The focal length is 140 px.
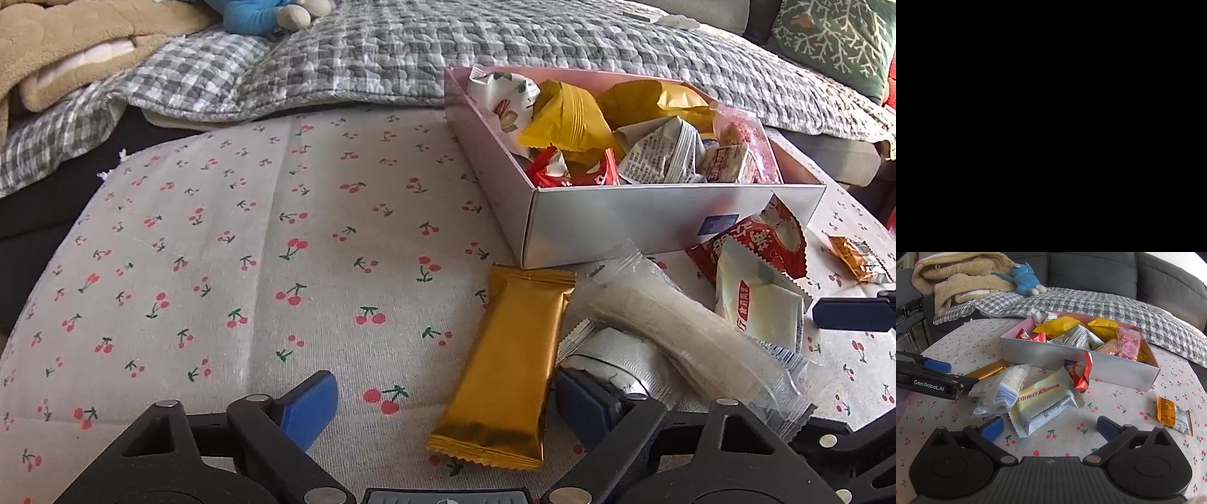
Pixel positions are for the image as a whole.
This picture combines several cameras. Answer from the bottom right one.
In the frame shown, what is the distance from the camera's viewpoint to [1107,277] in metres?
0.625

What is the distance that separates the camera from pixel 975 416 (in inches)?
5.47

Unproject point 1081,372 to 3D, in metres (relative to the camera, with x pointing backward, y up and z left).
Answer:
(-0.153, 0.012, -0.034)

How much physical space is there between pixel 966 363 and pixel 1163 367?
41.6cm

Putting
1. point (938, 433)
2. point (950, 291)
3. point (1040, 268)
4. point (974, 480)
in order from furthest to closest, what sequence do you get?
1. point (1040, 268)
2. point (950, 291)
3. point (938, 433)
4. point (974, 480)

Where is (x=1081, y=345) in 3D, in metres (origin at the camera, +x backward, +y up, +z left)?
(-0.220, 0.060, -0.049)

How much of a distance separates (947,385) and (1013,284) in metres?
0.844

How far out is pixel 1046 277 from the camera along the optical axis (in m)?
0.754

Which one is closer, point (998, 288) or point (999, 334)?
point (999, 334)

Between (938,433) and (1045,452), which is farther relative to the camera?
(1045,452)

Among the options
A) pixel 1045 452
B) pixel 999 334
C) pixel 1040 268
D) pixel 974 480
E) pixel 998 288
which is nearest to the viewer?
pixel 974 480

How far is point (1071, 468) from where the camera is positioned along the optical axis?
1.99 inches

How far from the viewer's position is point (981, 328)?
40.1 centimetres

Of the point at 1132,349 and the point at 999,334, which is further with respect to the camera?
the point at 999,334

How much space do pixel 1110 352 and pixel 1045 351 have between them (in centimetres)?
9.6

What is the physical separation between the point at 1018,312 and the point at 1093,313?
22.8 centimetres

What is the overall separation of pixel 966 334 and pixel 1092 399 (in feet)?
1.336

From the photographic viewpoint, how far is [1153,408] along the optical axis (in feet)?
0.537

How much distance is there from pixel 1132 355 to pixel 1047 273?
0.881 m

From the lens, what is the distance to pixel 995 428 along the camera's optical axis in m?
0.109

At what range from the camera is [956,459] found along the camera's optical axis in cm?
4.9

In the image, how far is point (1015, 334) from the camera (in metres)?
0.257

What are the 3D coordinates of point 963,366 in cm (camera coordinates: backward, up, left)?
(-24.8, 3.5, 17.0)
